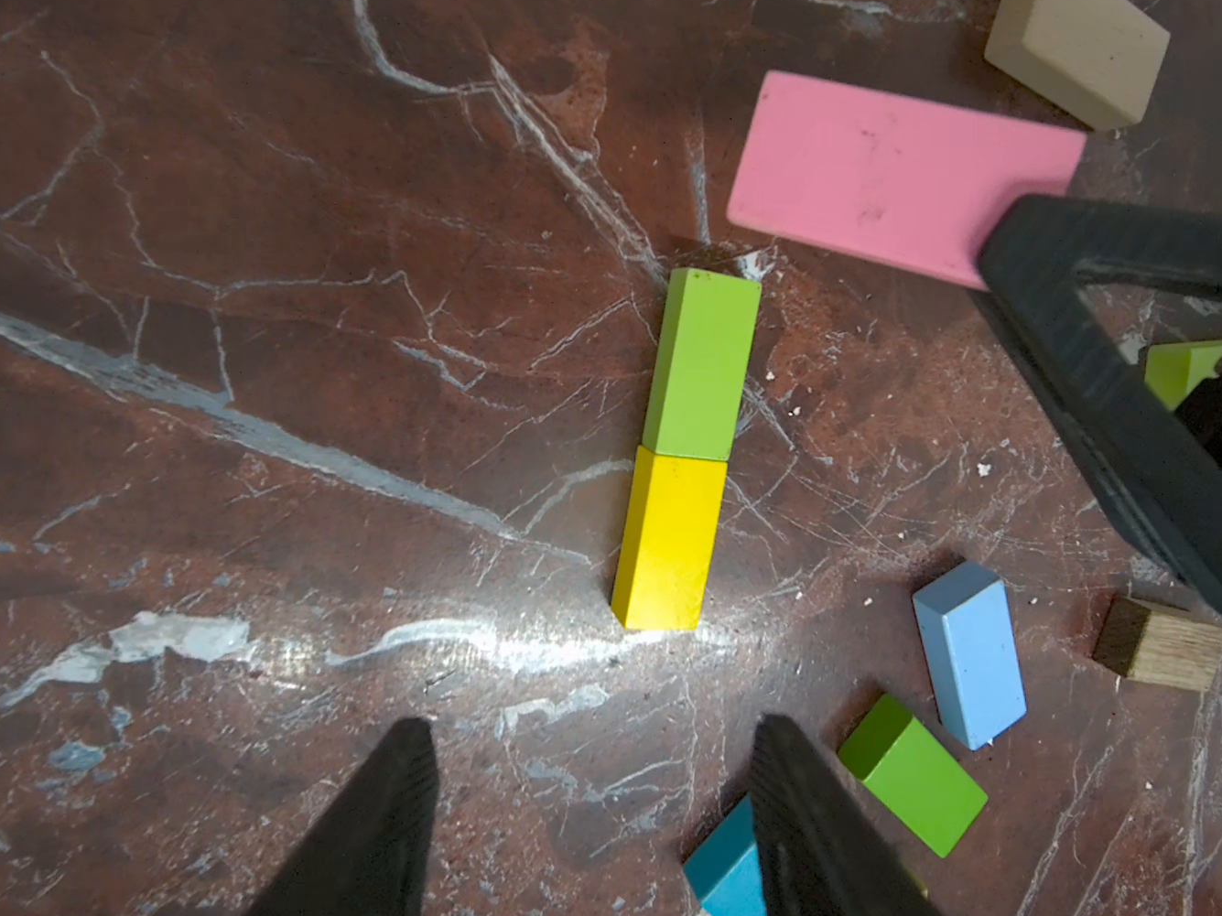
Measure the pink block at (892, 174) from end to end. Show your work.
Real size ≈ 5.1 cm
Opposite edges: (748, 136), (1010, 205)
Apparent size = sqrt((1010 - 748)^2 + (205 - 136)^2) = 271 px
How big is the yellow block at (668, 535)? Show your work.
Real size ≈ 4.9 cm
Opposite edges: (653, 629), (682, 457)
Apparent size = sqrt((682 - 653)^2 + (629 - 457)^2) = 174 px
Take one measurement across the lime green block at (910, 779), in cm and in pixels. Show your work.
Real size ≈ 2.9 cm
Opposite edges: (885, 805), (943, 746)
Apparent size = sqrt((943 - 885)^2 + (805 - 746)^2) = 83 px
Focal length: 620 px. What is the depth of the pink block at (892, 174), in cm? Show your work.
Depth = focal length * real size / apparent size = 620 * 5.1 / 271 = 11.7 cm
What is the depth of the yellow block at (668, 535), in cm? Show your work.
Depth = focal length * real size / apparent size = 620 * 4.9 / 174 = 17.5 cm
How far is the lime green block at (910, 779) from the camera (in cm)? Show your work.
Depth = focal length * real size / apparent size = 620 * 2.9 / 83 = 21.7 cm
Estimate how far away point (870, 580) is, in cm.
22.3
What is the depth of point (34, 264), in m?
0.136
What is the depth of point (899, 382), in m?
0.213
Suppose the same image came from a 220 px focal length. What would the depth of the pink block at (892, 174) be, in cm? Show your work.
Depth = focal length * real size / apparent size = 220 * 5.1 / 271 = 4.1 cm
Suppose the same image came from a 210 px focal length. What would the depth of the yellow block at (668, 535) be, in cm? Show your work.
Depth = focal length * real size / apparent size = 210 * 4.9 / 174 = 5.9 cm
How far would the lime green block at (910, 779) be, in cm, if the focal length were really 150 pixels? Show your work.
Depth = focal length * real size / apparent size = 150 * 2.9 / 83 = 5.2 cm
